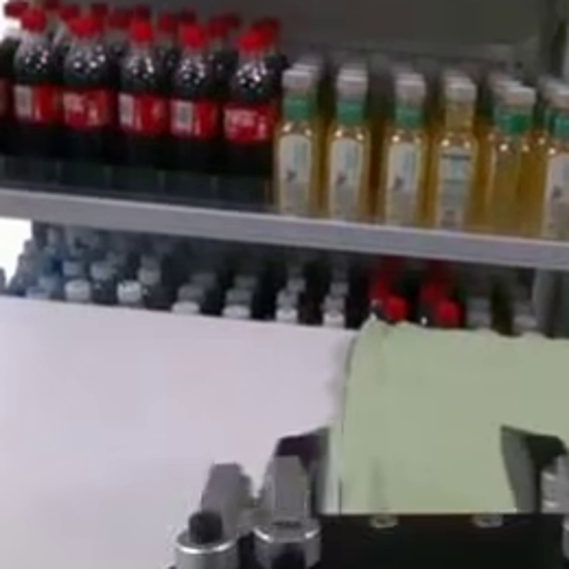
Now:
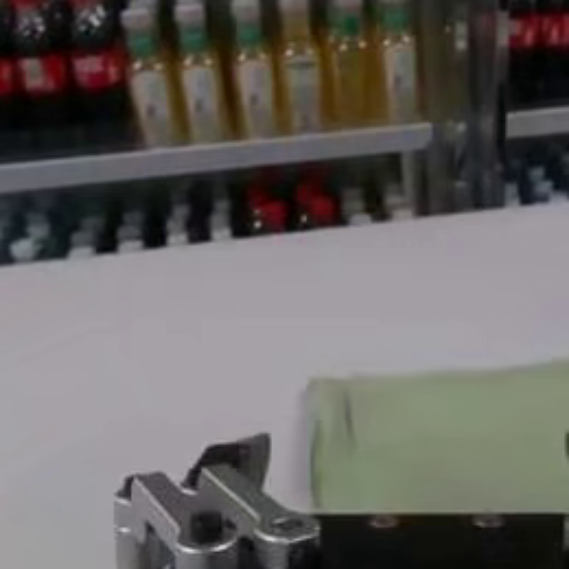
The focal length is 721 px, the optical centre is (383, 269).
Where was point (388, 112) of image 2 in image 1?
[540, 225]
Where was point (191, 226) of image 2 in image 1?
[303, 304]
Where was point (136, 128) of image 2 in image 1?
[272, 190]
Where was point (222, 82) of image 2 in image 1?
[370, 159]
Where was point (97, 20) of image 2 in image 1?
[258, 76]
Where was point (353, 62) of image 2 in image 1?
[512, 164]
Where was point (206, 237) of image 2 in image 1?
[317, 319]
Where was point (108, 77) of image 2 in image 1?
[256, 134]
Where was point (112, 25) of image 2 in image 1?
[272, 83]
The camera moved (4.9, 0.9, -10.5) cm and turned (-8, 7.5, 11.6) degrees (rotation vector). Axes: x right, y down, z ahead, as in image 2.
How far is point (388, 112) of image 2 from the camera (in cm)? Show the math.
Same point in image 1: (540, 225)
Lens distortion: small
With the camera's turn undone = (540, 225) rotated by (8, -7.5, -11.6) degrees = (424, 103)
Shift in x = 424 - 388 = 36 px
Pixels from centre = 424 - 383 = 41 px
Depth = (focal length * move right - pixels from centre * move ahead) / shift = (721 * 4.9 - 41 * (-10.5)) / 36 = (3532.9 - (-430.5)) / 36 = 3963.4 / 36 = 110.1 cm
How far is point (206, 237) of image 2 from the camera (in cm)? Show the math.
Same point in image 1: (317, 319)
Lens distortion: small
With the camera's turn undone = (317, 319) rotated by (8, -7.5, -11.6) degrees = (222, 241)
Shift in x = 222 - 206 = 16 px
Pixels from centre = 222 - 383 = -161 px
Depth = (focal length * move right - pixels from centre * move ahead) / shift = (721 * 4.9 - (-161) * (-10.5)) / 16 = (3532.9 - 1690.5) / 16 = 1842.4 / 16 = 115.2 cm
